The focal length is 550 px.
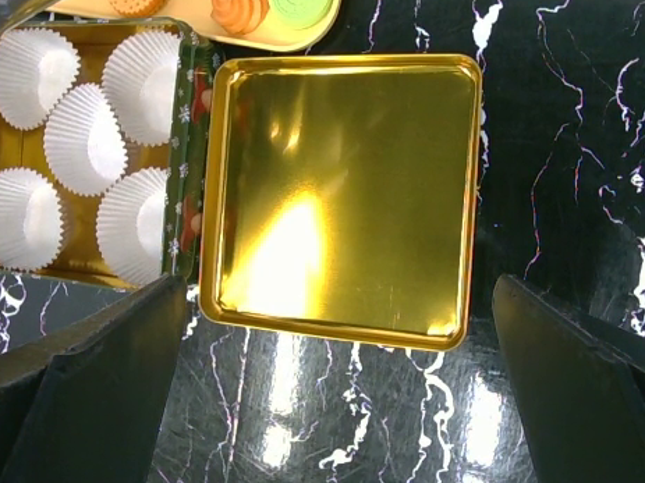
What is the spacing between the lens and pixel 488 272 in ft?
1.054

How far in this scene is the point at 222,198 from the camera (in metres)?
0.369

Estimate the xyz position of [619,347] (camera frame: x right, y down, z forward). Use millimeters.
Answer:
(50, 18, 90)

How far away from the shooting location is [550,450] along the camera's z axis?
0.111 m

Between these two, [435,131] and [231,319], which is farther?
[231,319]

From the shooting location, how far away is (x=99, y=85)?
36.5 centimetres

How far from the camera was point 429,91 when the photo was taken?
326 mm

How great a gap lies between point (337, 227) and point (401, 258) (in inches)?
1.78

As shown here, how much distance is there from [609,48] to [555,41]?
30 mm

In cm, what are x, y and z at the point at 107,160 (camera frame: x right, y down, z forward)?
(-14.1, -5.3, 36.2)

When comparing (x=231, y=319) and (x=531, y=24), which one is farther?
(x=231, y=319)

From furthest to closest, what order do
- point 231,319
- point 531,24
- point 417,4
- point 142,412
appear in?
point 231,319, point 417,4, point 531,24, point 142,412

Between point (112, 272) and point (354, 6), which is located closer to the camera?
point (354, 6)

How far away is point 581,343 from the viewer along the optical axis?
95mm

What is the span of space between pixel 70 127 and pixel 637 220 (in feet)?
1.185

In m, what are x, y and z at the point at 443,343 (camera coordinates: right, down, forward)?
(0.072, 0.060, 0.323)

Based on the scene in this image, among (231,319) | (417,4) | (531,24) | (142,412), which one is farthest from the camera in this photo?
(231,319)

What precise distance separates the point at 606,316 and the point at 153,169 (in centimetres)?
28.7

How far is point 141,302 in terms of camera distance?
0.122 meters

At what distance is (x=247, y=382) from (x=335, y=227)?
122mm

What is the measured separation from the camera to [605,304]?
30.1cm

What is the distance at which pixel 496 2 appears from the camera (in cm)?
31.5

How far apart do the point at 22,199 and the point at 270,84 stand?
7.52 inches
